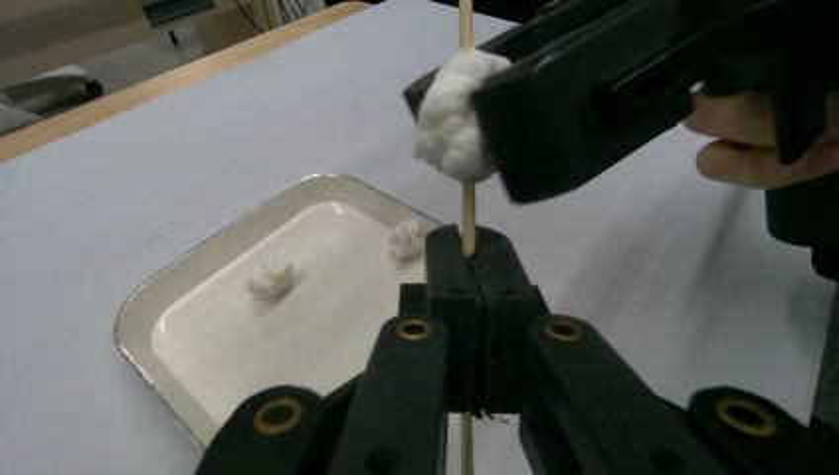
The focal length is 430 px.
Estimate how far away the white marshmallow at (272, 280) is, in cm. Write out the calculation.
True size ≈ 2.0 cm
Opposite edges: (248, 280), (289, 280)
Size in the image = 289 − 248 = 41 px
Depth = focal length × true size ÷ size in the image = 430 × 2.0 ÷ 41 = 21.0 cm
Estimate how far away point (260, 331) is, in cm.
21.3
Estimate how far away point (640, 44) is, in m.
0.074
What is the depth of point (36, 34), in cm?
124.5
